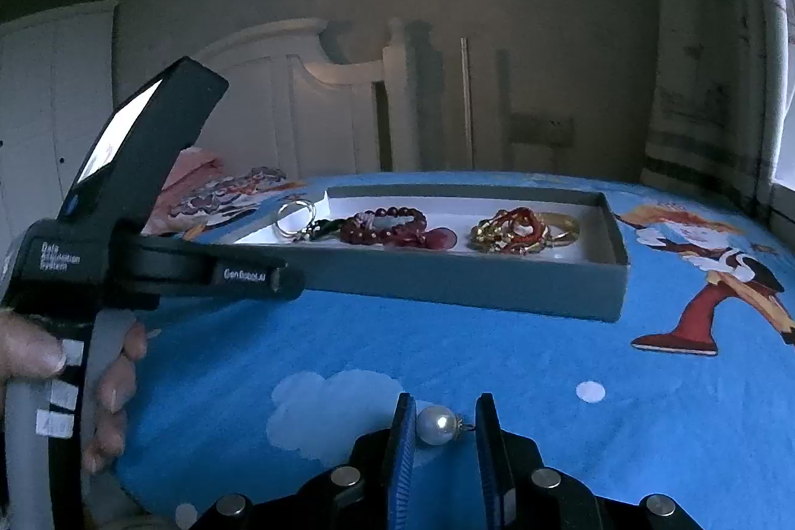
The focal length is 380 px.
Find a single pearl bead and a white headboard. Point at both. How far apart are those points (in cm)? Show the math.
Single pearl bead: pixel (440, 426), depth ≈ 12.4 cm
White headboard: pixel (322, 79), depth ≈ 96.8 cm
Offset in the image plane ≈ 87.8 cm
Depth offset = 96.8 - 12.4 = 84.4 cm
Distance = √(offset in the image plane² + depth offset²) = √(87.8² + 84.4²) = 121.8 cm
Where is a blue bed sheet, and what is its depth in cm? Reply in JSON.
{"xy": [564, 388], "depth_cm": 15.1}
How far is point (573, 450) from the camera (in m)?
0.123
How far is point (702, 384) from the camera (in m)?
0.142
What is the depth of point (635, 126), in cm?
82.3
